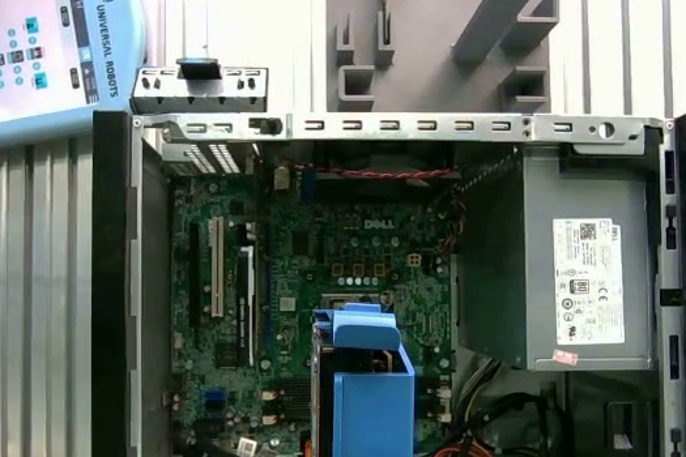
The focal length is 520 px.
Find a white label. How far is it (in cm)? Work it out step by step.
Pixel: (588, 244)
Endpoints: (586, 220), (591, 344)
Apparent size = √((591 − 586)² + (344 − 220)²) = 124 px
Real size ≈ 7.7 cm
Depth = focal length × real size / apparent size = 520 × 7.7 / 124 = 32.3 cm
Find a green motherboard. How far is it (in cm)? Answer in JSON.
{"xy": [251, 379], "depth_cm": 44.7}
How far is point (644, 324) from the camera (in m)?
0.315
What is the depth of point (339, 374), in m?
0.124
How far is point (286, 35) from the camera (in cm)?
47.7
